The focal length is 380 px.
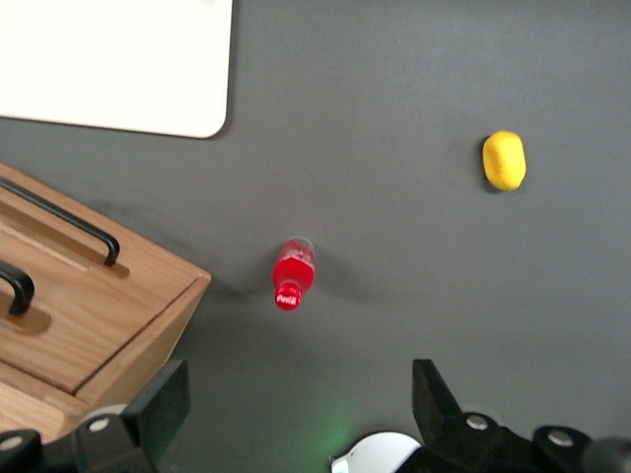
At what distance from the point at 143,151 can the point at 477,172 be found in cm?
48.4

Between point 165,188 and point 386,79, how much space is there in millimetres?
352

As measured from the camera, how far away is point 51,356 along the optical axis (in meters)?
0.281

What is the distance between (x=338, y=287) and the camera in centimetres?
58.8

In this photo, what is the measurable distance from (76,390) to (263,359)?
1.190 feet

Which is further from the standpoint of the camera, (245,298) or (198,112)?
(245,298)

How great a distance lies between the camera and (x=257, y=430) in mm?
639

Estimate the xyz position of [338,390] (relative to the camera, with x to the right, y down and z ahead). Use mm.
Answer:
(30, 255, 626)

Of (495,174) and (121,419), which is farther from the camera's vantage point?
(495,174)

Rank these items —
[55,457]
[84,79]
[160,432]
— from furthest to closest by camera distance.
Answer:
[84,79] > [160,432] > [55,457]

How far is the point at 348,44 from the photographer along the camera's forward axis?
51.4 cm

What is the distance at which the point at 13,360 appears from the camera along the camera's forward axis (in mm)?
261

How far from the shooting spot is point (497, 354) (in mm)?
619

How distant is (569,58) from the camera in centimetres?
52.4

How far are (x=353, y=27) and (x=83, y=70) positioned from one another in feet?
1.219

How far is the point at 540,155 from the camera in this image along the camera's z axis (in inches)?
21.71

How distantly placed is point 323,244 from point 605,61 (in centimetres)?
47.3

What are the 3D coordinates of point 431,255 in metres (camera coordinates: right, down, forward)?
(0.170, 0.029, 0.580)

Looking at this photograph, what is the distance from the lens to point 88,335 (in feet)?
1.054

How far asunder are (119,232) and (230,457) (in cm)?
42.4

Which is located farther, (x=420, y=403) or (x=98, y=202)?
(x=98, y=202)

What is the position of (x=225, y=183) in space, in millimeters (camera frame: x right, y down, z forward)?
(-137, -77, 550)

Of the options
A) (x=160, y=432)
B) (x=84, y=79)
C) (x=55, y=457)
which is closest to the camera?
(x=55, y=457)
